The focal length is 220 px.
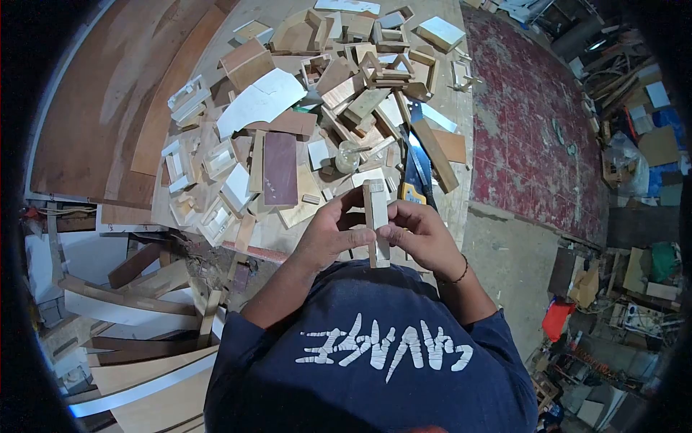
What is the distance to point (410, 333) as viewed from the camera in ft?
0.79

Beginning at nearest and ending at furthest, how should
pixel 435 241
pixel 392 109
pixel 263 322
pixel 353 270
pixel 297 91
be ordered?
pixel 435 241, pixel 263 322, pixel 353 270, pixel 297 91, pixel 392 109

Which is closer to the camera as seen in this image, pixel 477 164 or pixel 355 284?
pixel 355 284

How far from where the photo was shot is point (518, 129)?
1.34 metres

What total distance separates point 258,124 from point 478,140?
4.503 feet

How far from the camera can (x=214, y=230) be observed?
57.5 cm

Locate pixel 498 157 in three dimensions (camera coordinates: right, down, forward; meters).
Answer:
(1.023, -0.489, 1.332)

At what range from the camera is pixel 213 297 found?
4.163 feet

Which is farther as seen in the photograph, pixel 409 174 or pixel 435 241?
pixel 409 174

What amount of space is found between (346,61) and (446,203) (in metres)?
0.57

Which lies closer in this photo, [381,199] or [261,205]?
[381,199]

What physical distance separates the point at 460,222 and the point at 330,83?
0.59 m

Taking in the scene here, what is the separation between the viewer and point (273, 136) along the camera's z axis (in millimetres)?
567

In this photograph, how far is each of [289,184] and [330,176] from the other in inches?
4.93

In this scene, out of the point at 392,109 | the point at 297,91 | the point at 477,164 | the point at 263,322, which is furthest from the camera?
the point at 477,164

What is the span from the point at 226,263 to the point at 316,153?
1.14 metres

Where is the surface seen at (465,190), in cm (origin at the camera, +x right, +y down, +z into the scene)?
(36.3, -11.2, 68.1)

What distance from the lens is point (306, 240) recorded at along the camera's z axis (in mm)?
292

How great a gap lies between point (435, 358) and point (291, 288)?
221mm

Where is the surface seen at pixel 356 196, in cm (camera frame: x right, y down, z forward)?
(-0.3, -4.0, 31.8)

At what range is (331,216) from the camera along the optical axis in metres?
0.30

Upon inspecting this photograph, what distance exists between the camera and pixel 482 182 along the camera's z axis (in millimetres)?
1320

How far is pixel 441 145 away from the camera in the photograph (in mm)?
640
